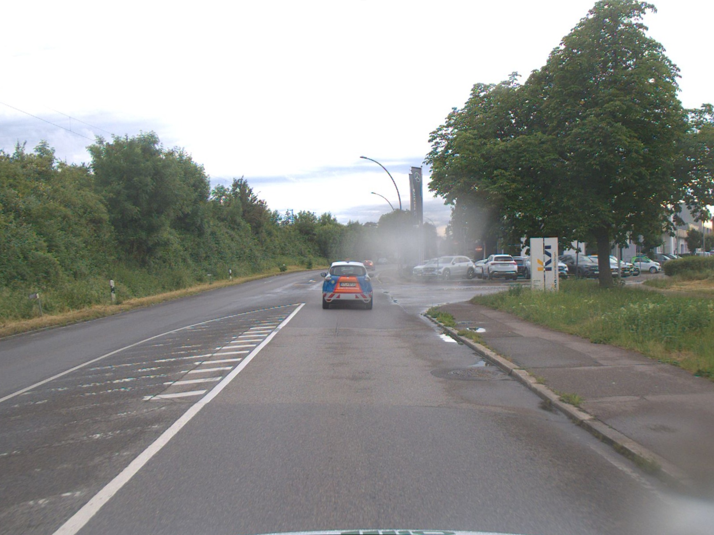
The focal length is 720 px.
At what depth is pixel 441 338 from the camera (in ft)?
48.2

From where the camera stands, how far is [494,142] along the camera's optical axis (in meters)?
27.3

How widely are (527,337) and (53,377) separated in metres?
8.38

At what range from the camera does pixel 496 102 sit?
97.4 feet

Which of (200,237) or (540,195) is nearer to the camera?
(540,195)

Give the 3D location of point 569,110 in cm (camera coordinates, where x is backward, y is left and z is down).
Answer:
(-2534, -750, -529)

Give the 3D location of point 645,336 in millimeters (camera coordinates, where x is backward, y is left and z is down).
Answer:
(-12314, -4928, 1135)

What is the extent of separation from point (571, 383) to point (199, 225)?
50.5 meters

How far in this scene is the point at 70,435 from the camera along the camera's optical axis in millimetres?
6415

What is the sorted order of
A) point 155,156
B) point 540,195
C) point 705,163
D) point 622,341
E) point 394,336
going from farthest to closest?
point 155,156 > point 540,195 > point 705,163 > point 394,336 > point 622,341

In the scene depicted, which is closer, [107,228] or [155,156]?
[107,228]

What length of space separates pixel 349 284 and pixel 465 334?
29.6ft

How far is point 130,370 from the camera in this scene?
10.5 metres

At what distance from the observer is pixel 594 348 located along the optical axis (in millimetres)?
11652

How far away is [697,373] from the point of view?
9.03 metres

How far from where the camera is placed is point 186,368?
10.4 meters

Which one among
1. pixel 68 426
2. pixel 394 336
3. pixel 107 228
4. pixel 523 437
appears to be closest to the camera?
pixel 523 437

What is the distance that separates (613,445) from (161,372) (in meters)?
6.36

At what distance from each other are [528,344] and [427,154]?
1821cm

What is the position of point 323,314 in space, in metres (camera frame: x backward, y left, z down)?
(-20.97, 0.97, 1.31)

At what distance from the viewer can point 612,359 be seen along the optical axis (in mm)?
10402

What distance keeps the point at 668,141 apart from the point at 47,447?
936 inches

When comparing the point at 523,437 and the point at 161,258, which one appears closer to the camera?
the point at 523,437
